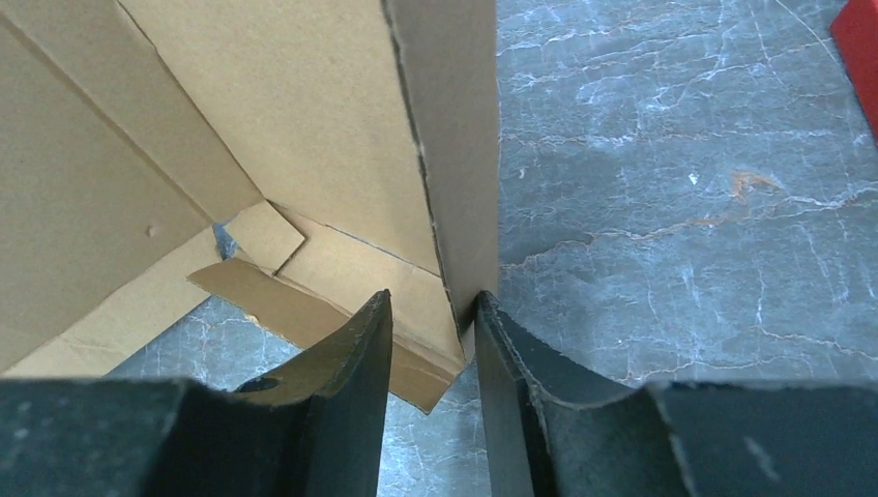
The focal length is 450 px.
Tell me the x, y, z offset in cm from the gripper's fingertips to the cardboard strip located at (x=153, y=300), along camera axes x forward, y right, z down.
(6.1, -13.3, 0.7)
